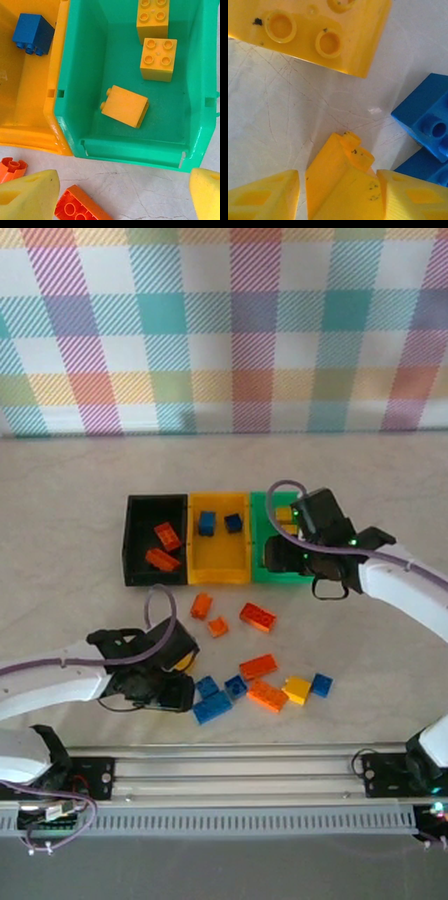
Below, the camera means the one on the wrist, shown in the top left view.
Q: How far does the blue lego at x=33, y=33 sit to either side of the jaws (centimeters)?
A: 10.9 cm to the left
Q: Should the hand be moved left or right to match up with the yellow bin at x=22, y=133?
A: left
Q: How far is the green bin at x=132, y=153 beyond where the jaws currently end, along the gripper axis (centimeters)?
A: 6.4 cm
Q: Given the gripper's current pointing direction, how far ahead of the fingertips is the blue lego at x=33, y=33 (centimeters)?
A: 16.9 cm
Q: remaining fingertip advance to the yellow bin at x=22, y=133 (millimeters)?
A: 91 mm
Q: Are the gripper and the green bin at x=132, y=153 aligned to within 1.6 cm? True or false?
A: false
